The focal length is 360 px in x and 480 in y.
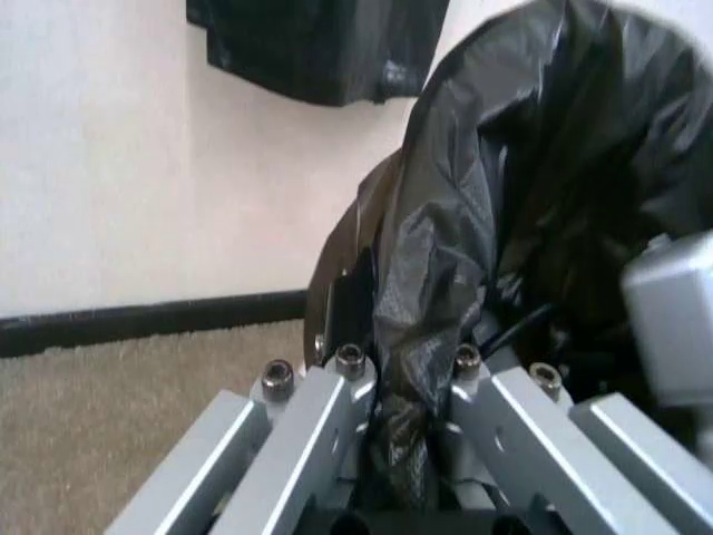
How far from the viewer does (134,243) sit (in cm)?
45.8

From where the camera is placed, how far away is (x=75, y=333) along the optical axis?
488 mm

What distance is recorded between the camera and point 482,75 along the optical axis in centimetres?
9.8

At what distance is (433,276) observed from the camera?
0.087 meters

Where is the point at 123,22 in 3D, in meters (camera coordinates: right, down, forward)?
(-0.216, -0.172, 0.328)

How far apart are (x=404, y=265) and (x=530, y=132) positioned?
0.052m

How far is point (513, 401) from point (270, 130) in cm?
43.0

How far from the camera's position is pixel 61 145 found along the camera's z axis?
0.364 meters

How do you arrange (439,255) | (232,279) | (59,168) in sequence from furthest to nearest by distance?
(232,279) → (59,168) → (439,255)

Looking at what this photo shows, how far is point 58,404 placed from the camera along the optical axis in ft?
1.499

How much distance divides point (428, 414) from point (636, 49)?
0.108 meters

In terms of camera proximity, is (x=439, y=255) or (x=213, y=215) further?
(x=213, y=215)

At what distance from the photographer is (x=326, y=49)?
30.2cm

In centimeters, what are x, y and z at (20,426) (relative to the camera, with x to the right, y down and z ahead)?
(-40.9, 14.2, 43.1)

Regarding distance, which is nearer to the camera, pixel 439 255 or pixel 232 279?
pixel 439 255

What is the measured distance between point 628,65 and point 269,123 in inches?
15.54

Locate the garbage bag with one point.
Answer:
[523, 212]

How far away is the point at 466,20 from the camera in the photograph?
45.9 centimetres
